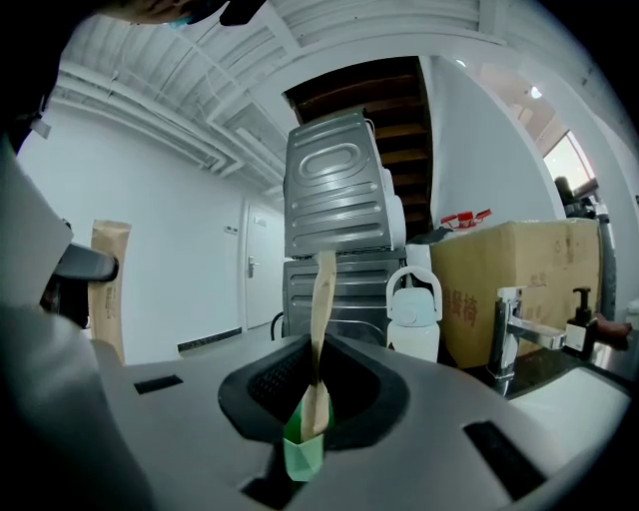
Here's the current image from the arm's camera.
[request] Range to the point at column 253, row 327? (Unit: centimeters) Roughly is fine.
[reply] I'd estimate 211 centimeters.
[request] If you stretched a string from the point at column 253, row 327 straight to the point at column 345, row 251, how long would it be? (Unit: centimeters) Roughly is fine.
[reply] It's about 219 centimeters.
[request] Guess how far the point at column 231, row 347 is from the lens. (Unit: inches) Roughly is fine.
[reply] That's 58 inches.
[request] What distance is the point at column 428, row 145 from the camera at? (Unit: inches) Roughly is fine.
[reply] About 44 inches.
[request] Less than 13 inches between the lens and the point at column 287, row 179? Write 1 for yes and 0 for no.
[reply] 0
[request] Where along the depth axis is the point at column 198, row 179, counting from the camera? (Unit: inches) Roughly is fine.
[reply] I'd say 58 inches.
